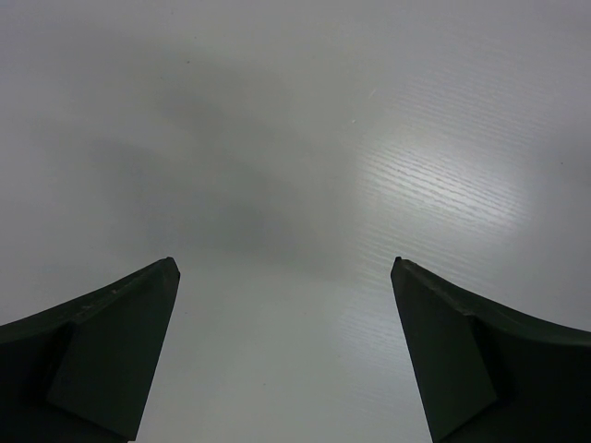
1. camera to the surface at x=123, y=73 distance pls
Use inches. No need to be exact. Reply in plain English.
Maybe 10 in.
2. camera to the surface at x=364, y=33 distance pls
Use inches. No need to be exact. Reply in plain English.
Maybe 9 in.
3. camera to the surface at x=111, y=230 distance pls
Use inches. No need to be exact. Reply in plain English.
Maybe 10 in.
4. camera to the surface at x=196, y=273 distance pls
Use inches. No need to be exact. Reply in plain English.
Maybe 11 in.
